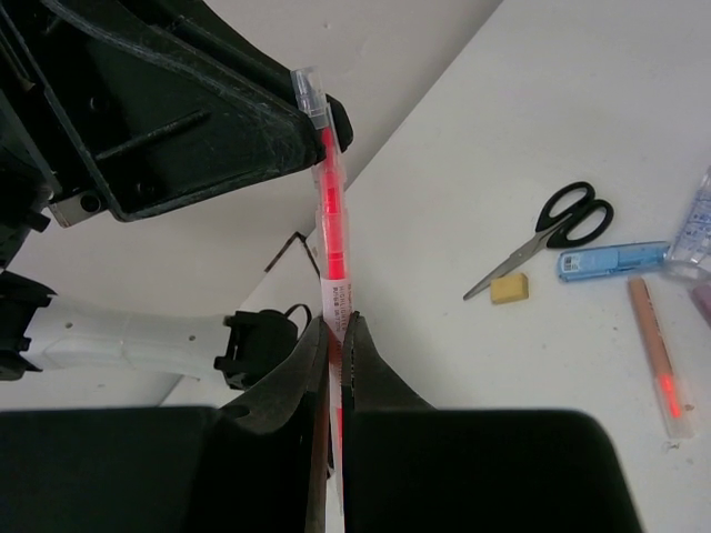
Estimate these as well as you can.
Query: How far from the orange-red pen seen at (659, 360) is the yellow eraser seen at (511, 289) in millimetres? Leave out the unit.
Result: 130
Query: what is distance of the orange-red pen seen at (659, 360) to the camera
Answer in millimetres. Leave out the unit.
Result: 295
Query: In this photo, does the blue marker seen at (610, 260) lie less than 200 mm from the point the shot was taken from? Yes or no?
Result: No.
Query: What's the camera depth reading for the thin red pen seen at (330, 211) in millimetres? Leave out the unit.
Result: 128
